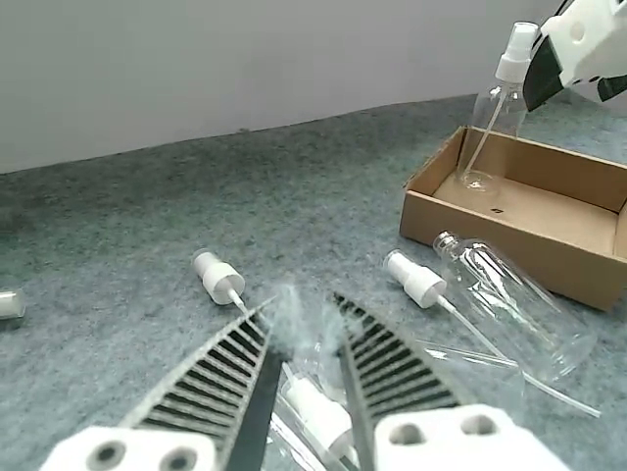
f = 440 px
please estimate depth for pixel (229, 147)
[1] 74 inches [2] 18 inches [3] 149 inches [4] 37 inches
=> [2] 18 inches
please estimate depth for pixel (516, 269)
[1] 17 inches [2] 12 inches [3] 24 inches [4] 9 inches
=> [2] 12 inches
please estimate depth for pixel (487, 236)
[1] 26 inches [2] 12 inches
=> [2] 12 inches
please estimate depth for pixel (349, 193)
[1] 9 inches [2] 16 inches
=> [2] 16 inches
please estimate depth for pixel (486, 89)
[1] 15 inches [2] 5 inches [3] 26 inches [4] 8 inches
=> [1] 15 inches
please estimate depth for pixel (364, 117)
[1] 15 inches [2] 31 inches [3] 21 inches [4] 44 inches
=> [3] 21 inches
How far off is pixel (414, 233) from whoever took this picture?
[1] 13 inches [2] 7 inches
=> [1] 13 inches
Say how far pixel (229, 147) is from pixel (487, 236).
[1] 6 inches [2] 11 inches
=> [2] 11 inches
